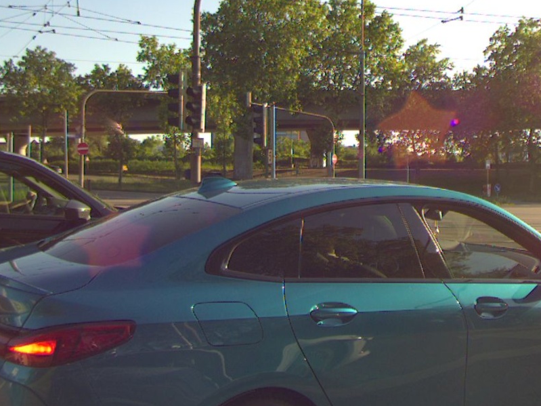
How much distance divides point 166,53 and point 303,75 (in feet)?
37.5

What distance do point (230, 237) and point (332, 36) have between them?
5137cm

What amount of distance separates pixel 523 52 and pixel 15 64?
55.2m

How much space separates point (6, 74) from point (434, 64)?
157 ft

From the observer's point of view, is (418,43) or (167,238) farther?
(418,43)

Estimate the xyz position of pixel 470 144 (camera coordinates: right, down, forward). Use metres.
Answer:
(23.93, -6.63, 78.11)

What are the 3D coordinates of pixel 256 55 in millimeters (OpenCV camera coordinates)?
(-979, -10051, 47207)

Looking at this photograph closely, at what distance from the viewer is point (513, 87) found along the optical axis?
66.8 metres

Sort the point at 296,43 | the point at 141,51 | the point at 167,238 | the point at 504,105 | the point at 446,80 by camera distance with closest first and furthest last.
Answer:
the point at 167,238 → the point at 296,43 → the point at 141,51 → the point at 504,105 → the point at 446,80

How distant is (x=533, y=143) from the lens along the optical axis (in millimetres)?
66711

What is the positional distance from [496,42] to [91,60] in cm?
4310

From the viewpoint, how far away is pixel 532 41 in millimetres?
64169

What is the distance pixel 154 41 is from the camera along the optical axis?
2106 inches

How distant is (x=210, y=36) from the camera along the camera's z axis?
49252mm

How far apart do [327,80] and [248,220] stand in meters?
55.7

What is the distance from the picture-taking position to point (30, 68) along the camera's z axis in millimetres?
76736

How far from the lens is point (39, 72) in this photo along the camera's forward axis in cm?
7451

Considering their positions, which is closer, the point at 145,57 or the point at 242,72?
the point at 242,72

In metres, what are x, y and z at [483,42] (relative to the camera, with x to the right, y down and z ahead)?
(24.07, -17.39, 73.61)

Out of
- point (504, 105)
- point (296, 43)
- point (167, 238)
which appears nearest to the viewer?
point (167, 238)

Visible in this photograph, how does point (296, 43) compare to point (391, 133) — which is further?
point (391, 133)

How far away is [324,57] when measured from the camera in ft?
184

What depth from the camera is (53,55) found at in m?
75.8
